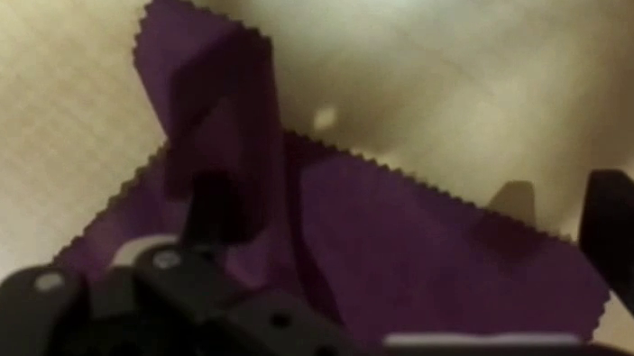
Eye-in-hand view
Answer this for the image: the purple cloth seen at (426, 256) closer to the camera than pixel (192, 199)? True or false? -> false
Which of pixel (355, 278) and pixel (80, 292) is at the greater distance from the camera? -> Farther: pixel (355, 278)
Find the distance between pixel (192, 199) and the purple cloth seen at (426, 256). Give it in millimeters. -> 74 mm
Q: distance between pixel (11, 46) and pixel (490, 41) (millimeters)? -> It's about 120 mm.
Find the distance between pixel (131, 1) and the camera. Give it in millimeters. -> 155 mm or so.
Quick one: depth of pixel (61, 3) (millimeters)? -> It's about 152 mm away.
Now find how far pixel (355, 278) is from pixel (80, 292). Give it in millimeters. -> I'd say 91 mm.
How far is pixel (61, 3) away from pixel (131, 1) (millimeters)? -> Close to 16 mm.
